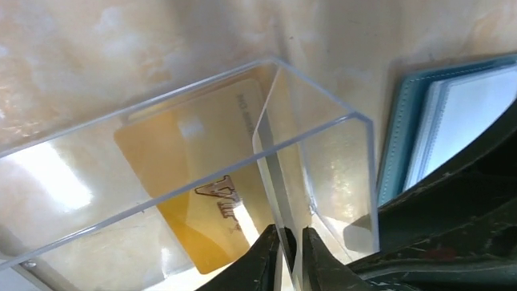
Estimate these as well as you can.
How big is the sideways gap from the hand to the yellow-gold card near 183,143, and which way? (Unit: mm) A rough figure will do. Leave out the unit. Positive means right.

-43

Measured only along the gripper's pointing direction, how far away from the fingertips is the yellow-gold card near 183,143? (Unit: mm) A rough figure will do. Leave out the unit.

25

